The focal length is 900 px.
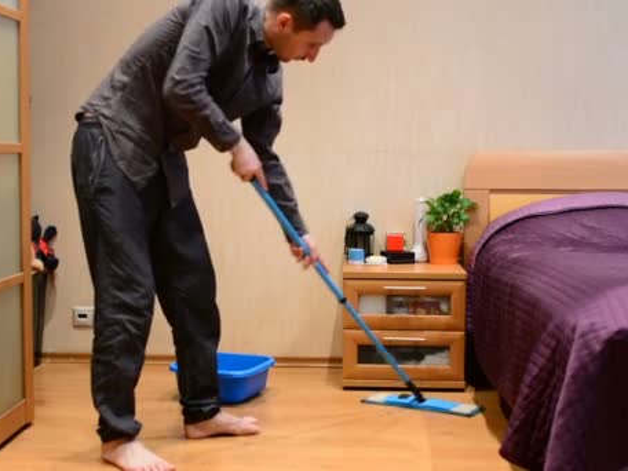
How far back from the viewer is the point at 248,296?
3678 millimetres

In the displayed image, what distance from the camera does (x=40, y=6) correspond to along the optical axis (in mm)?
3631

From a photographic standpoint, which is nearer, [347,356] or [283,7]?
[283,7]

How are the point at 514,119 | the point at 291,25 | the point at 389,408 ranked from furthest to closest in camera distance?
the point at 514,119 → the point at 389,408 → the point at 291,25

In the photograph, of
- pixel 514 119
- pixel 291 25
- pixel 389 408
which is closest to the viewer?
pixel 291 25

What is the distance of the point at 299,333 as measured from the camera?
3.68 meters

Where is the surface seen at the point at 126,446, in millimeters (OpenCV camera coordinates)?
(-489, 551, 2337)

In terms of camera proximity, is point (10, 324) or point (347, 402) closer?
point (10, 324)

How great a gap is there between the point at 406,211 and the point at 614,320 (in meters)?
1.90

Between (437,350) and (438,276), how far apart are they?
0.27m

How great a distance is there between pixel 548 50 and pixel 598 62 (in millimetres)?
197

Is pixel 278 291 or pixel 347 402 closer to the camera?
pixel 347 402

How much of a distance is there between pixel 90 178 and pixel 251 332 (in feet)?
4.98

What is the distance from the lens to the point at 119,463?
2313 mm

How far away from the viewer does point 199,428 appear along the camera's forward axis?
8.56 ft

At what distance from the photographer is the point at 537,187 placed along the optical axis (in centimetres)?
349

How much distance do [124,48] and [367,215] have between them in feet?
3.90

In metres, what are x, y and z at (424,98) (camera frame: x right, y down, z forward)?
(0.44, -0.54, 3.60)

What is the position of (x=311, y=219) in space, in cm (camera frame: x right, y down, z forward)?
(-1, -6, 365)

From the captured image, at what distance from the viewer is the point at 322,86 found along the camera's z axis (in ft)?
11.9

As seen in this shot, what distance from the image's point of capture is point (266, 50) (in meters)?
2.36

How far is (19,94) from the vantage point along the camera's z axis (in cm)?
262

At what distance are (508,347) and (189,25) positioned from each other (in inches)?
47.3
